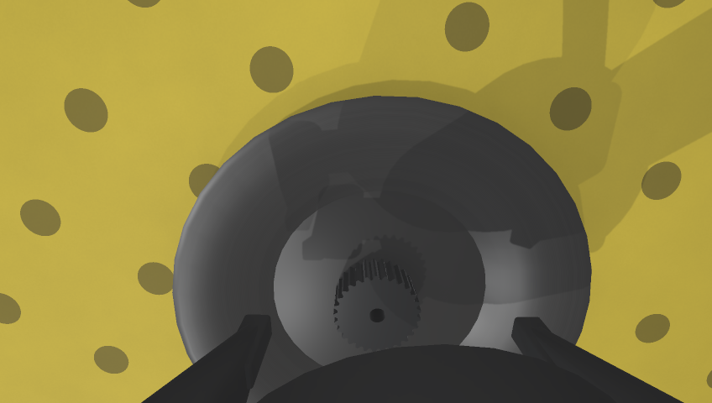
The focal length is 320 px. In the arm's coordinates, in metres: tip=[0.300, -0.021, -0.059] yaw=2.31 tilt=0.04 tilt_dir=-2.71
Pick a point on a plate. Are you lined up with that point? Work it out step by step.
Plate: pixel (386, 204)
Going straight down, the gripper lands at: (386, 293)
Error right in the picture ~ 0.000 m
Error up in the picture ~ 0.034 m
Picture right, in the arm's axes = (cos(yaw), sin(yaw)) = (cos(2.31), sin(2.31)) = (-0.674, 0.739)
Picture up, in the arm's axes = (-sin(yaw), cos(yaw)) = (-0.739, -0.674)
Move = error right * picture right + error up * picture up = 0.000 * (-0.674, 0.739) + 0.034 * (-0.739, -0.674) = (-0.025, -0.023) m
Goal = tip + move = (0.300, -0.021) + (-0.025, -0.023) = (0.275, -0.044) m
Distance to move = sqrt((-0.025)**2 + (-0.023)**2) = 0.034 m
Lined up (within 0.02 m)? 0.034 >= 0.02, so no
